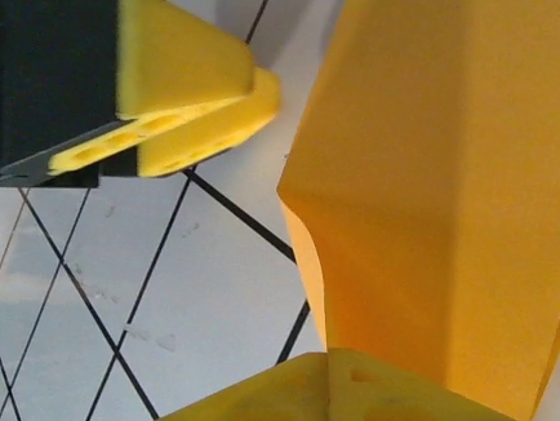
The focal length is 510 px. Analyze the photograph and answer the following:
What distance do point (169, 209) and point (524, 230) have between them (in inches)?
6.97

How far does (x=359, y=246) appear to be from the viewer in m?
0.157

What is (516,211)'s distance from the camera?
0.129m

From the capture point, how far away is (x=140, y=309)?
0.261 meters

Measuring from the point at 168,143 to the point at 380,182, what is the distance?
0.085 m

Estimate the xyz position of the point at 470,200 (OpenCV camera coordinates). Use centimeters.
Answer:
(5.2, -0.3, 13.7)

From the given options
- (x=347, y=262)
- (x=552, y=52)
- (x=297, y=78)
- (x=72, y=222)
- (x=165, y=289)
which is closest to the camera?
(x=552, y=52)

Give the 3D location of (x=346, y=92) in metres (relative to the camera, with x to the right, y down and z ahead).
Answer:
(0.023, -0.041, 0.173)

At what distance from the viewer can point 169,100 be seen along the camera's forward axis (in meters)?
0.133

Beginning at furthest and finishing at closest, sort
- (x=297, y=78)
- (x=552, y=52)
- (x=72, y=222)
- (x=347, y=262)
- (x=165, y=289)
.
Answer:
(x=72, y=222) → (x=165, y=289) → (x=297, y=78) → (x=347, y=262) → (x=552, y=52)

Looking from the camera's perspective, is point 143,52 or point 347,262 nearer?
point 143,52

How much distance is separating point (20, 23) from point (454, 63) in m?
0.119

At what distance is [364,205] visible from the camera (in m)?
0.158

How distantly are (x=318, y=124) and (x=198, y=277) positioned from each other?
94 mm

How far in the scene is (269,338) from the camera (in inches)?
7.61

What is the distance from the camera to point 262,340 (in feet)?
0.642

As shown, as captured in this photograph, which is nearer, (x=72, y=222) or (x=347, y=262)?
(x=347, y=262)

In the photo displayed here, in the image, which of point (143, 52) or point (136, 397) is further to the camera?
point (136, 397)

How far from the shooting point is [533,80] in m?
0.131

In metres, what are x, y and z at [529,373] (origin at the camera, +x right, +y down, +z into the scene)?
(0.061, 0.040, 0.122)

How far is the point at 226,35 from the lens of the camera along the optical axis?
0.142 m

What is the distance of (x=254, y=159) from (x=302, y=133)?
41 mm

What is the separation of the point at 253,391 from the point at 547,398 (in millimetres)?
85
